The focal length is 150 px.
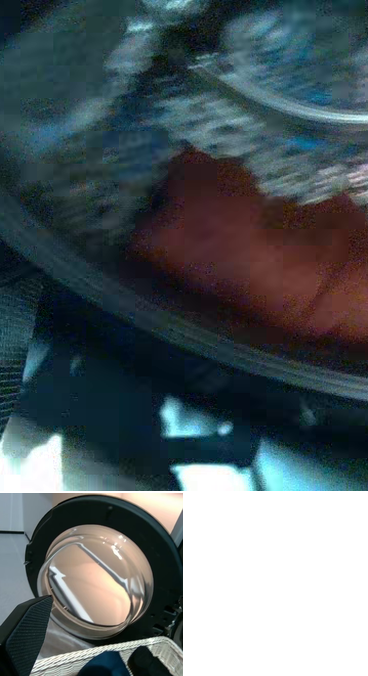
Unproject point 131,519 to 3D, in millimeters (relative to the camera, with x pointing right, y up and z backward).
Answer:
(73, 119, -270)

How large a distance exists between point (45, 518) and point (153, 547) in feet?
0.806

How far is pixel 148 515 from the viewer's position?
26.5cm

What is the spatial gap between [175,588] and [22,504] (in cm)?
155.5

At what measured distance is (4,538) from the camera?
139.8cm

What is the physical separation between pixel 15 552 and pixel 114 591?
116.0cm

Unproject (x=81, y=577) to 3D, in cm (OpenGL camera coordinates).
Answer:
(-2.2, 1.8, -35.3)

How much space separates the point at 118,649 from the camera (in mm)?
303

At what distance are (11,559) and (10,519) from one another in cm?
54.9

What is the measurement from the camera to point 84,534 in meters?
0.310

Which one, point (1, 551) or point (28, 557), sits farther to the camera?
point (1, 551)

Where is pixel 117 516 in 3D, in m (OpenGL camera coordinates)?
(0.049, 0.128, -0.278)

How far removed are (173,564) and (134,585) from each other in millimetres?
86

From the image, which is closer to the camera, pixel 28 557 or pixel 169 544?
pixel 169 544

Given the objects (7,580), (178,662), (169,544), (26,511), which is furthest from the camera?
(26,511)

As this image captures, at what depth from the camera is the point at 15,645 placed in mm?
72

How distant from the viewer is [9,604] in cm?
81.6

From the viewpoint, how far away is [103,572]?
0.327 meters

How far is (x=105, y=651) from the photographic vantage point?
0.287 metres

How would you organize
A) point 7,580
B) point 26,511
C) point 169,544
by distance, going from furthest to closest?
1. point 26,511
2. point 7,580
3. point 169,544

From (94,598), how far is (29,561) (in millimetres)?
198

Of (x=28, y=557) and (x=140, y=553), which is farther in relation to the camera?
(x=28, y=557)

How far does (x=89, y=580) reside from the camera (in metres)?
0.351
